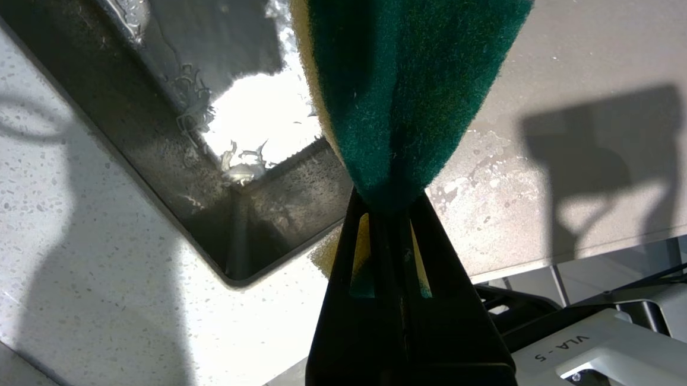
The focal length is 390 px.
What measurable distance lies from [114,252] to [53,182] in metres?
0.065

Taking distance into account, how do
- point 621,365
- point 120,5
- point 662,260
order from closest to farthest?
point 621,365 → point 120,5 → point 662,260

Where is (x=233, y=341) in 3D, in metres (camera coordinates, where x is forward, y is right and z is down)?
(0.352, -0.100, 0.135)

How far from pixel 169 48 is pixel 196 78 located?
44 mm

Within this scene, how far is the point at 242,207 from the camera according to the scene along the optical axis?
498 millimetres

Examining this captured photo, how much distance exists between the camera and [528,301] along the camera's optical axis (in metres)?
0.561

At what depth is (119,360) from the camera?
331 mm

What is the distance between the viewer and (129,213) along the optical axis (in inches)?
11.62

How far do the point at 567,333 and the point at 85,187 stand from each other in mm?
485

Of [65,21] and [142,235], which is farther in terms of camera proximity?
[65,21]

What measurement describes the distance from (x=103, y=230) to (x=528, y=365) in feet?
1.351

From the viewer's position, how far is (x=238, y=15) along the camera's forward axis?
0.475 meters

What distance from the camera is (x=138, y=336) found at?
0.328m

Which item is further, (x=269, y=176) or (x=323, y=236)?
(x=269, y=176)

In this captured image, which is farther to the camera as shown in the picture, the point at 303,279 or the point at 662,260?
the point at 662,260

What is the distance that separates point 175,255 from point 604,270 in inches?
32.34

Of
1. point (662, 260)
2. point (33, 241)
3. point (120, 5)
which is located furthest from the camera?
point (662, 260)

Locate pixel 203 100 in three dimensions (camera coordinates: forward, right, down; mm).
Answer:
(487, -175, -115)

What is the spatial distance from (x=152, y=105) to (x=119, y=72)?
4.7 centimetres

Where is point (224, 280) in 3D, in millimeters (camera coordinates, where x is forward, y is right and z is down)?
(334, -102, 76)

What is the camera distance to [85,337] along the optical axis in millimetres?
317

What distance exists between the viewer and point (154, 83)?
1.525 feet

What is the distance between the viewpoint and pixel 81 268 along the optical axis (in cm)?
29.9
